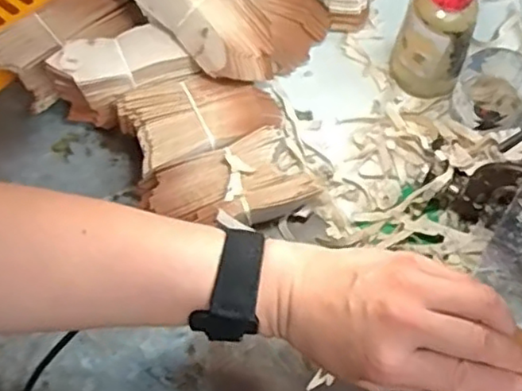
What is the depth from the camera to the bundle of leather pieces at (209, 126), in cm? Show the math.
Edge pixels: (142, 163), (280, 108)
Real size across the view ≈ 12.4 cm
Apparent size = √((280 − 142)² + (163 − 108)²) = 149 px
Focal length ≈ 630 px
Depth = focal length × real size ÷ apparent size = 630 × 12.4 ÷ 149 = 52.4 cm
